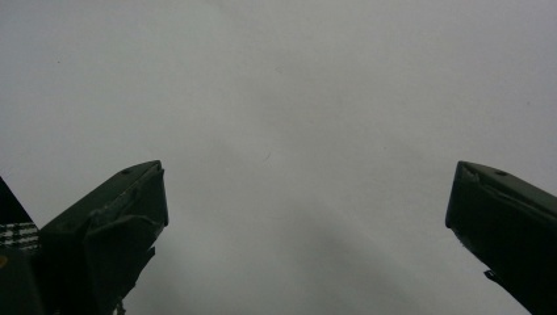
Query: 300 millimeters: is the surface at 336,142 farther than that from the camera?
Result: No.
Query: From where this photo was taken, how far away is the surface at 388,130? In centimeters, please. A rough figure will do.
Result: 17 centimeters.
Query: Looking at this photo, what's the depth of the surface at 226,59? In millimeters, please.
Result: 188 millimeters.
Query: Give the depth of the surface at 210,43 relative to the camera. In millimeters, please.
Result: 194 millimeters.
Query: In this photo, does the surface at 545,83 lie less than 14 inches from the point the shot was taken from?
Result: Yes.
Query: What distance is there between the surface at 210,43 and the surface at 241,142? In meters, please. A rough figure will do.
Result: 0.08 meters.
